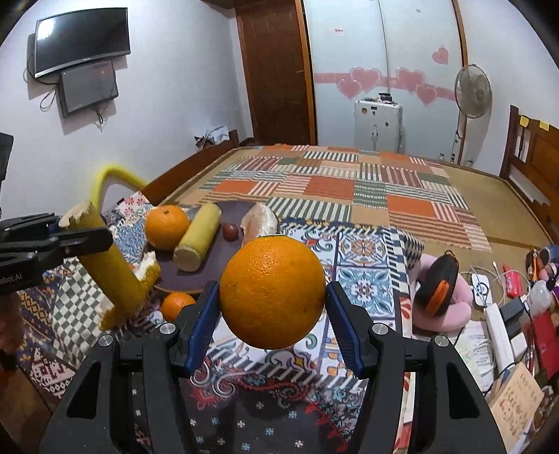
So how much further back is the point at (210, 109) than the point at (427, 104), then? In meters, please. 0.59 m
Measure how much further back the point at (193, 134) is relative to the point at (170, 327). In meters, please. 1.73 m
Give me the difference in range between the point at (200, 131) and the point at (281, 326), the first being farther. In meters, please. 1.80 m
